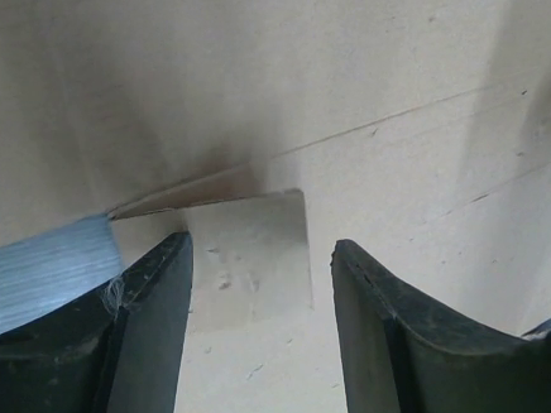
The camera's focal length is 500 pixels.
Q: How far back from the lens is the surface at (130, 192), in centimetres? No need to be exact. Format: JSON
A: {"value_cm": 14}
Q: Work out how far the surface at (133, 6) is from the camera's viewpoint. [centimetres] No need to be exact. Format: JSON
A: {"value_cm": 11}
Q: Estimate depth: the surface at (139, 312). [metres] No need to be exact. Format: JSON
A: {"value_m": 0.09}
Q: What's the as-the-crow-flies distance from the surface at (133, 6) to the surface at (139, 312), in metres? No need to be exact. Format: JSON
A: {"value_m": 0.07}
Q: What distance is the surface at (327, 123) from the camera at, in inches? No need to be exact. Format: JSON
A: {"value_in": 6}
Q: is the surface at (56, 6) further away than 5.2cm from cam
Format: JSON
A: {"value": true}
